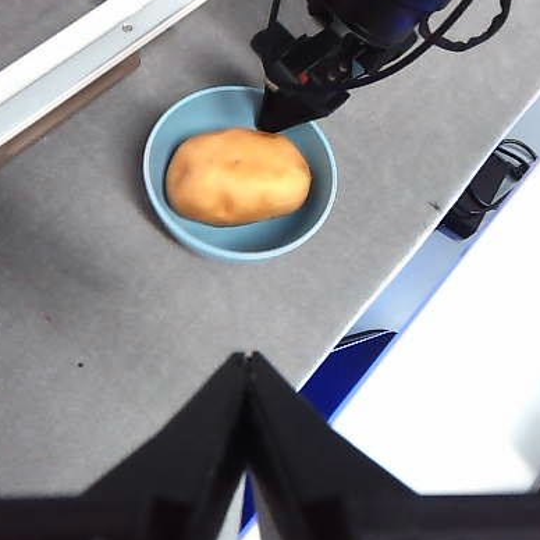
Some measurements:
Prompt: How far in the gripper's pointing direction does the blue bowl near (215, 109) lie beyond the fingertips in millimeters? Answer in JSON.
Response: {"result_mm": 322}

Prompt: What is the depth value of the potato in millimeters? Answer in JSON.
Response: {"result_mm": 389}

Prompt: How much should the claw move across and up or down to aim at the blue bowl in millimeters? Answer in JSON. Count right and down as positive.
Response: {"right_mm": -22, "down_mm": -9}

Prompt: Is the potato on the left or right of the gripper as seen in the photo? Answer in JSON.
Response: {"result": "left"}

